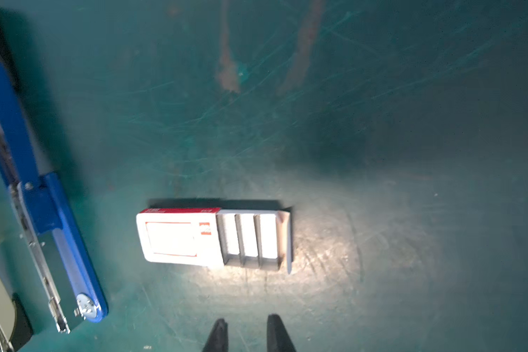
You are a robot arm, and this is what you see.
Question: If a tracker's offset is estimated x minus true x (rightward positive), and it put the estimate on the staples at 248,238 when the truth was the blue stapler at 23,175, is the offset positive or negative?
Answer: positive

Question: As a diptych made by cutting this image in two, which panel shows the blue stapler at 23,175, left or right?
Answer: left

